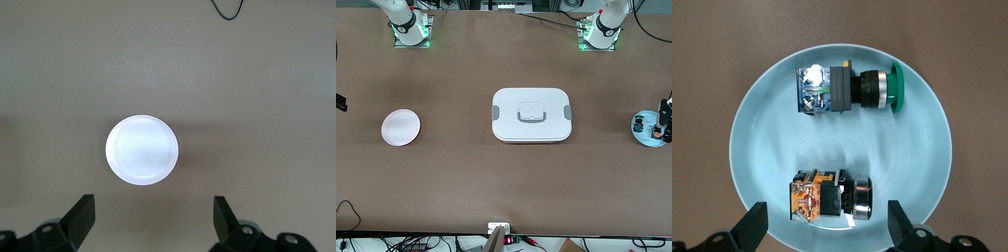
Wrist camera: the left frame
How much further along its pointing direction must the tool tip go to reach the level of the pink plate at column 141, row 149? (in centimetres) 36.5
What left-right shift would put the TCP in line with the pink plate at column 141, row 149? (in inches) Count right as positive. -2.3
